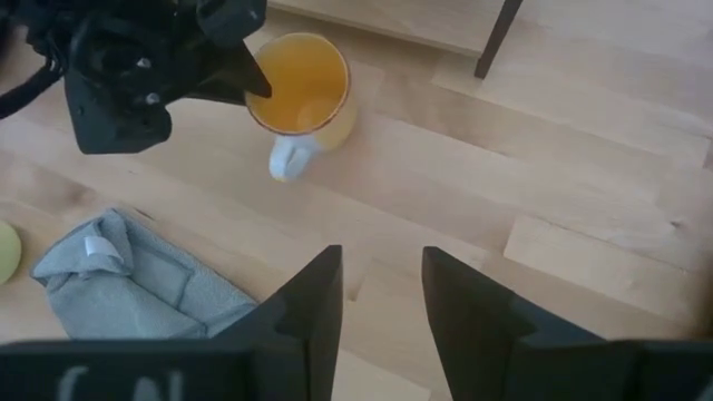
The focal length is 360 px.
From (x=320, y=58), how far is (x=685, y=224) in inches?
14.17

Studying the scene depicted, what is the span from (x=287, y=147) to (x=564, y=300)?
286mm

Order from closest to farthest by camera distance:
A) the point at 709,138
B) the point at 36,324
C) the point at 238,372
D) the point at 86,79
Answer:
the point at 238,372 → the point at 86,79 → the point at 709,138 → the point at 36,324

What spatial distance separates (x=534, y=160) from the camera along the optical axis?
1.145ft

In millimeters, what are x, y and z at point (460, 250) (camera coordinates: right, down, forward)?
(103, 47, 348)

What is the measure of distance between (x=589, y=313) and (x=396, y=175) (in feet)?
0.719

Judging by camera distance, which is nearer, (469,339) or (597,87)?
(469,339)

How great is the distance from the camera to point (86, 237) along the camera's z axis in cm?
33.2

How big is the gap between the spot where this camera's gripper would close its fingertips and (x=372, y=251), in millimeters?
253

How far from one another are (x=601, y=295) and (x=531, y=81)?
214 mm

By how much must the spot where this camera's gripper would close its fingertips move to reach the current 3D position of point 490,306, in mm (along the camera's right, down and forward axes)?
(15, 1, -43)

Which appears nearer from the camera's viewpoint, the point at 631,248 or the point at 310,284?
the point at 310,284

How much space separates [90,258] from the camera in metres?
0.335

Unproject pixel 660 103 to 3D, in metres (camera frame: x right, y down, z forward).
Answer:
(0.291, -0.094, 0.339)

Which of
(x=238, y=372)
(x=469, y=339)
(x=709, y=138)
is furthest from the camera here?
(x=709, y=138)

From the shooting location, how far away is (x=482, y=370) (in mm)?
67

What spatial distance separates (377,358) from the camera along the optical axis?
1.137 feet

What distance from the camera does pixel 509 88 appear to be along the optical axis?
361 mm

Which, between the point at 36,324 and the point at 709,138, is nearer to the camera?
the point at 709,138

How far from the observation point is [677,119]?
0.335 metres

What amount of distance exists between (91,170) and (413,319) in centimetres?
40.0

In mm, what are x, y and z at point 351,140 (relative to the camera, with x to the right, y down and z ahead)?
(-3, -63, 377)

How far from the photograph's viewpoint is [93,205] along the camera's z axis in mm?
411

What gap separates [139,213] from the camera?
1.317 ft

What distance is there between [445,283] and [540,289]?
0.979 feet

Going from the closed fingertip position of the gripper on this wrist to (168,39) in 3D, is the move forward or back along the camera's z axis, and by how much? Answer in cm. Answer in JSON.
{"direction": "forward", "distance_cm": 9.6}

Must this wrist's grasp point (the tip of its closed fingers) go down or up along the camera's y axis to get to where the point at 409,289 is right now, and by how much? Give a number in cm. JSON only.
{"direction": "down", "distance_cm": 6.7}
